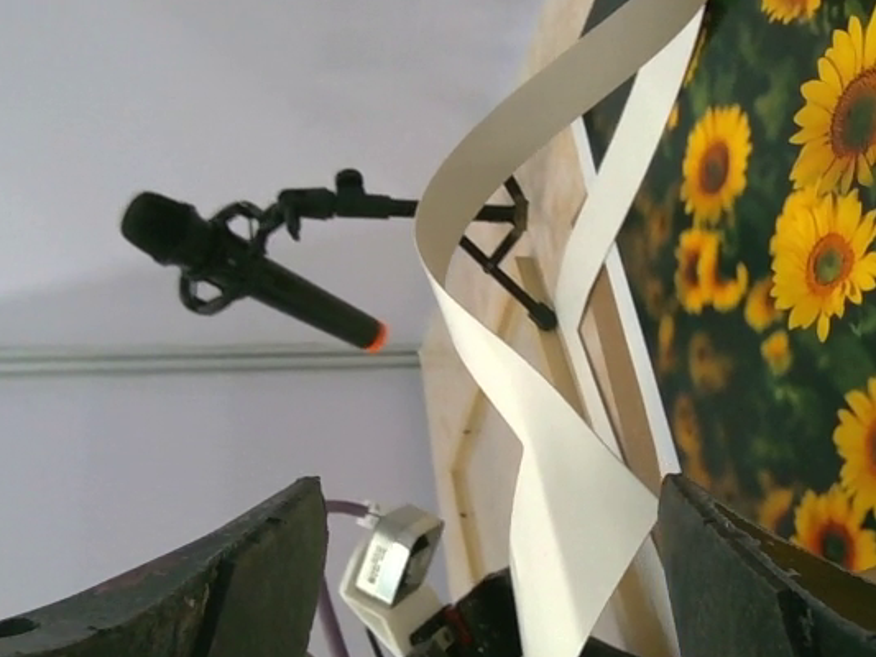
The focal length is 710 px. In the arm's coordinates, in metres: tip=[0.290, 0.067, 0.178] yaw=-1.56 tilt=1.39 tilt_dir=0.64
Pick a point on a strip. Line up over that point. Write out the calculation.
Strip: pixel (580, 505)
Where the gripper would land: (632, 485)
Offset right in the image: about -0.013 m
Offset up in the image: about -0.005 m
Image right, in the arm's axes = (cos(yaw), sin(yaw)) = (cos(-1.56), sin(-1.56)) = (0.011, -1.000)
Image up, in the arm's axes = (-sin(yaw), cos(yaw)) = (1.000, 0.011)
Move = offset right * image right + offset up * image up = -0.013 * (0.011, -1.000) + (-0.005) * (1.000, 0.011) = (-0.005, 0.013) m
New position = tip + move = (0.290, 0.067) + (-0.005, 0.013) = (0.285, 0.080) m
Distance to move = sqrt((-0.005)^2 + 0.013^2) = 0.014 m
Lined up to begin with (within 0.02 m)? 0.014 < 0.02, so yes
